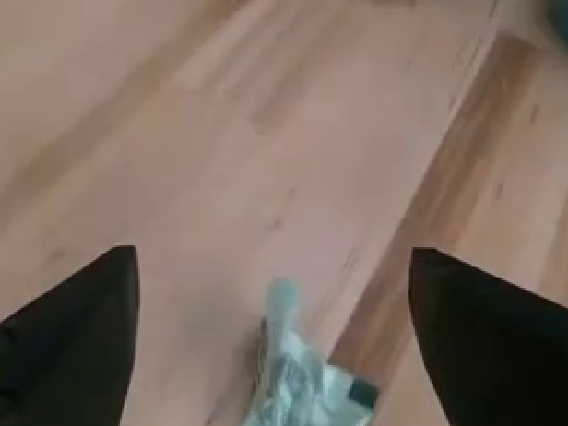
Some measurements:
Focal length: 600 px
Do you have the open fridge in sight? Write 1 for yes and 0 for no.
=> 0
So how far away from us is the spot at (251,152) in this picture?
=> 7.4 inches
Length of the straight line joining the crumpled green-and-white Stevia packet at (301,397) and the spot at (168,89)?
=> 4.2 inches
